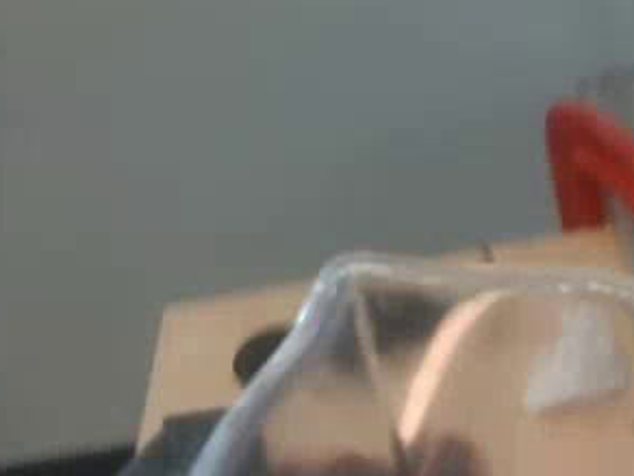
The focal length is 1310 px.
Which of these is closer to the viewer: the surface at [9, 216] or the pale wooden board seen at [209, 348]? Answer in a sentence. The pale wooden board seen at [209, 348] is closer to the camera.
Which of these is closer to the viewer: the surface at [307, 81] or the surface at [1, 418]? Answer in a sentence. The surface at [307, 81] is closer to the camera.
Looking at this photo, what's the depth of the surface at [522, 194]? Answer in a sentence. It's about 1.34m away.
What depth would a depth sensor at the camera report for the surface at [213, 266]? Answer in a sentence. The depth is 1.41m.
From the pale wooden board seen at [209, 348], how far is the surface at [9, 216]? Tell me briefly. Straight line: 0.69m.
What's the depth of the surface at [118, 327] in this frame? Answer in a sentence. It's about 1.48m away.
Can you tell how far the surface at [1, 155] is from the camera? Answer in a sentence. It's 1.33m away.
